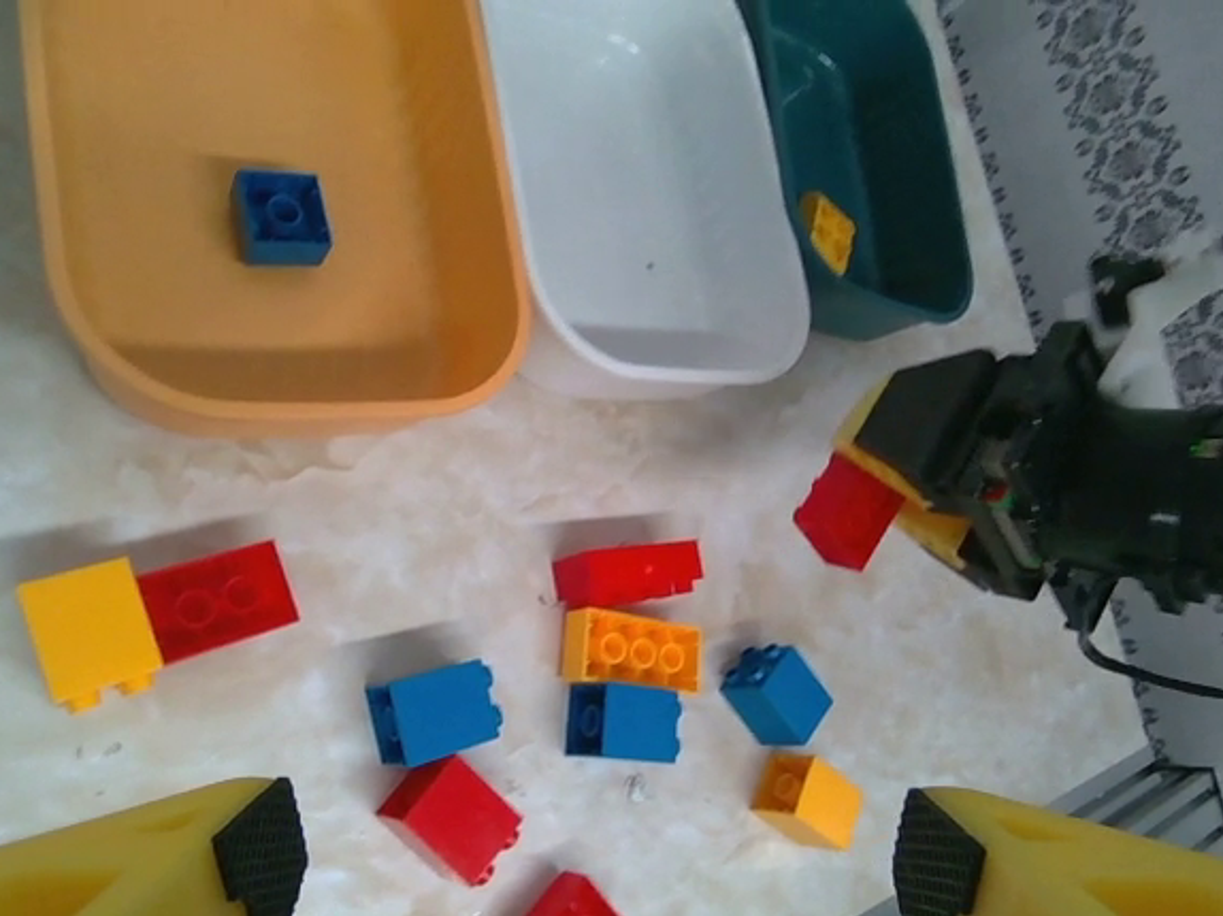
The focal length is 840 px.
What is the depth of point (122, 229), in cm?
31.6
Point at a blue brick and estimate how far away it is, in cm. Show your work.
Position in the image: (429, 714)
Edge pixels: (376, 730), (492, 701)
Size in the image = √((492 - 376)² + (730 - 701)²) = 120 px
True size ≈ 4.6 cm
Depth = focal length × true size / size in the image = 840 × 4.6 / 120 = 32.2 cm
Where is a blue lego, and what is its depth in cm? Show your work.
Position in the image: (774, 693)
Edge pixels: (744, 651), (808, 737)
Size in the image = √((808 - 744)² + (737 - 651)²) = 107 px
True size ≈ 5.1 cm
Depth = focal length × true size / size in the image = 840 × 5.1 / 107 = 40.0 cm
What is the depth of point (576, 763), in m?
0.373
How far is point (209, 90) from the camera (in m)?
0.346
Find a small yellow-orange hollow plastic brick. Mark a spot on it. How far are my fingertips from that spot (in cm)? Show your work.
Where the fingertips would meet: at (600, 824), depth ≈ 9.4 cm
Small yellow-orange hollow plastic brick: at (610, 644), depth ≈ 37.8 cm
Ahead = object depth - fingertip depth = 37.8 - 9.4 = 28.4 cm
Right of the fingertips ≈ 0.7 cm
Down from the fingertips ≈ 2.2 cm
Distance = √(ahead² + right² + down²) = √(28.4² + 0.7² + 2.2²) = 28.5 cm
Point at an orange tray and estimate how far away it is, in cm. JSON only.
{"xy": [160, 96], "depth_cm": 33.4}
